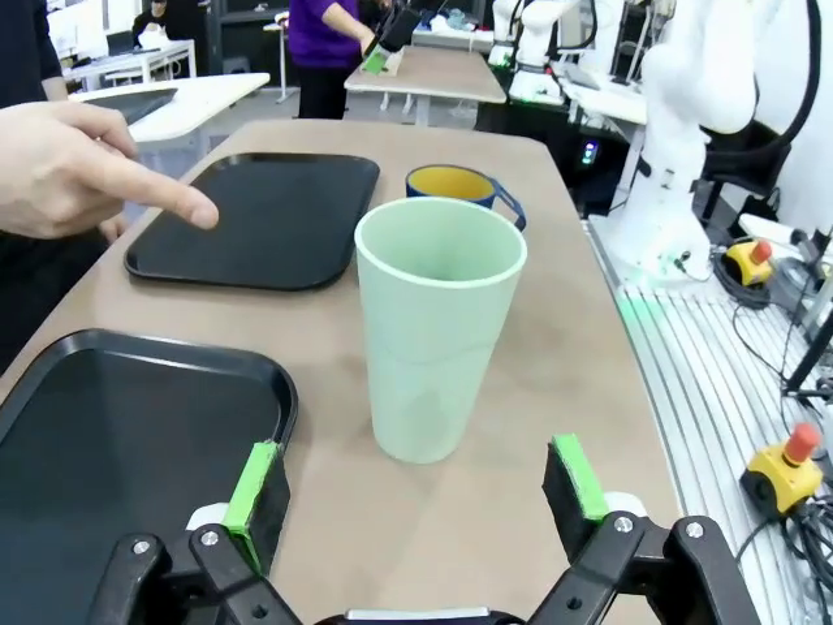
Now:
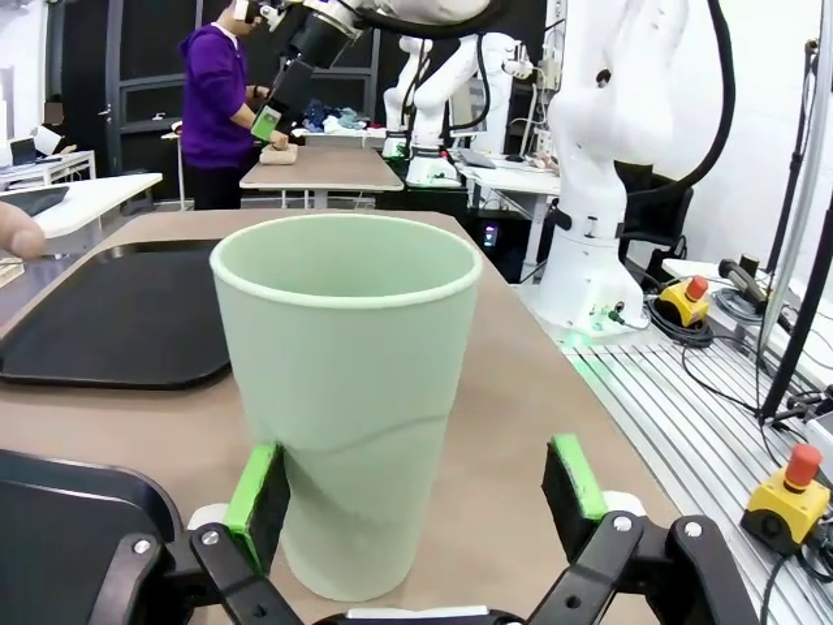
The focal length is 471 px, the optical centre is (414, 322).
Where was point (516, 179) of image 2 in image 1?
[617, 104]
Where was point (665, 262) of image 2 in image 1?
[743, 218]
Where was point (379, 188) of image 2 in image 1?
[482, 98]
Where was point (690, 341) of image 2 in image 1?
[746, 301]
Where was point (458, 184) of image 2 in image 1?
[560, 102]
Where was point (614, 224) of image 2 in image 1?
[690, 181]
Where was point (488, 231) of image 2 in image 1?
[588, 148]
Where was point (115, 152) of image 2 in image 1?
[214, 41]
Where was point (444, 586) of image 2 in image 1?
[476, 462]
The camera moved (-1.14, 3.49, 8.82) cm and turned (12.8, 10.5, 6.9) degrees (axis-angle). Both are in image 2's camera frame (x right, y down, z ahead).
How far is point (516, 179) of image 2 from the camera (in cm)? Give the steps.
In image 1: (617, 104)
Lens distortion: too large to triangulate
Estimated depth ≈ 192.6 cm
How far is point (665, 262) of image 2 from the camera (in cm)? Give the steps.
In image 1: (743, 218)
Lens distortion: too large to triangulate
Estimated depth ≈ 105.0 cm
